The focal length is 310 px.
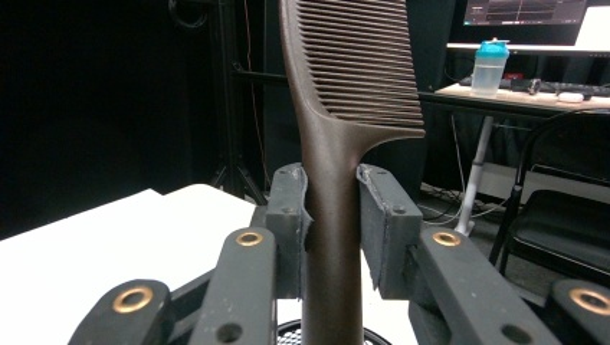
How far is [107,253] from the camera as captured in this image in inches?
14.28

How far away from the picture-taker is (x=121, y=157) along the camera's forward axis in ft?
3.973

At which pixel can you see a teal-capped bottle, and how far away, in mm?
[489, 68], 939 mm

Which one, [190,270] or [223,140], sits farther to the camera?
[223,140]

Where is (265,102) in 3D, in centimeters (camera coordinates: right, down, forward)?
(-18.9, -34.9, 154.8)

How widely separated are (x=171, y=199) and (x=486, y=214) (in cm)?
166.7

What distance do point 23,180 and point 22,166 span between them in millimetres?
46

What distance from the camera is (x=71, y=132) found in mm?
1044

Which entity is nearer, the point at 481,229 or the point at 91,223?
the point at 91,223

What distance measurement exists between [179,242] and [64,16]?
0.984 m

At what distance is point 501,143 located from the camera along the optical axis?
54.88 inches

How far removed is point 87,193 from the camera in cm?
114.2

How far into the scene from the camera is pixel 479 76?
0.968 meters

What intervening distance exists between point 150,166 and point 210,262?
1.115 m

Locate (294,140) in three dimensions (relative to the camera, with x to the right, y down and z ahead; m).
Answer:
(-0.047, -0.164, 1.555)

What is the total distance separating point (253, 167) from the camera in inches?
64.02

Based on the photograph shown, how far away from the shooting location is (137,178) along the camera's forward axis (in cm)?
128.8

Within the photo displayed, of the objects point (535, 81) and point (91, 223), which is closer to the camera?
point (91, 223)

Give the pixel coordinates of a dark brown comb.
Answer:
[340,108]
